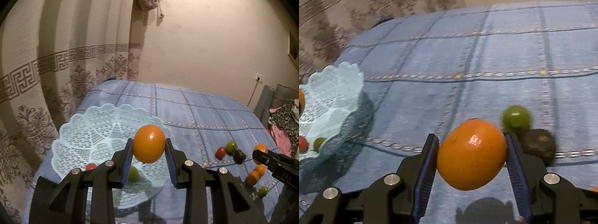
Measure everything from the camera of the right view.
the green fruit at (516,116), width
In centimetres, please.

3.3 centimeters

Compare the depth of the blue checked cloth at (542,72) and the dark fruit at (538,143). Which is farther?

the blue checked cloth

Distance between the blue checked cloth at (542,72) and the green fruit at (516,116) please
In centimetres, please.

11.1 centimeters

